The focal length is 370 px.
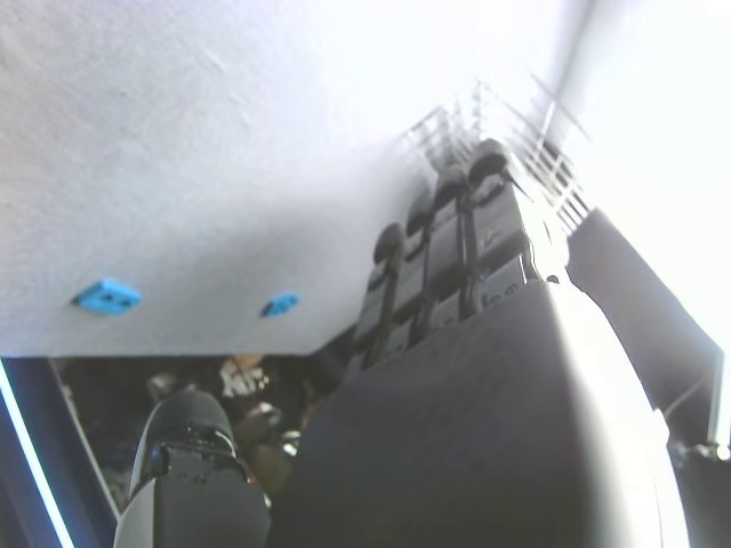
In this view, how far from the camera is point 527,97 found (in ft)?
1.492

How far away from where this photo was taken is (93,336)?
333mm

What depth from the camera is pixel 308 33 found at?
0.720 feet

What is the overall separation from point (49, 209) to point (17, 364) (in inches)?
16.86

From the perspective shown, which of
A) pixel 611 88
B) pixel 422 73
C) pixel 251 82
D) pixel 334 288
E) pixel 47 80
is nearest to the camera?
pixel 47 80

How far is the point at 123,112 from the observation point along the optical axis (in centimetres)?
19.2

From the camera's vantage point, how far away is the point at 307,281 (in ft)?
1.721

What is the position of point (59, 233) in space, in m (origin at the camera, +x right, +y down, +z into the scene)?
(-0.203, -0.036, 0.227)

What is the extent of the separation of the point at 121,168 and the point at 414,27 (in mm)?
214

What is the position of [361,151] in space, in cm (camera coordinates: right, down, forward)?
(-2.8, -13.1, 35.0)

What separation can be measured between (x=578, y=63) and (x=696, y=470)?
62.2cm

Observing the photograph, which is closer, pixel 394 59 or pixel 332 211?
pixel 394 59

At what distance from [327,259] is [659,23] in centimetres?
43.2

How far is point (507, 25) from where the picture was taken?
0.322 metres

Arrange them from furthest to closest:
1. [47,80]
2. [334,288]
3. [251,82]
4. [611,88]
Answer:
[334,288] > [611,88] > [251,82] > [47,80]

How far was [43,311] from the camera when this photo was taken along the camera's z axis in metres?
0.271

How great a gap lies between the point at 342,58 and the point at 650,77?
347 mm

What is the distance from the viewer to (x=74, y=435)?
1.670 ft

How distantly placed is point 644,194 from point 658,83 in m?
0.153

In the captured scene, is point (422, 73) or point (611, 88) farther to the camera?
point (611, 88)

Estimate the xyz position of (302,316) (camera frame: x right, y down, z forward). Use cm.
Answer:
(-15.0, 4.2, 63.2)

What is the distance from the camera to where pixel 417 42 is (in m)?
0.278
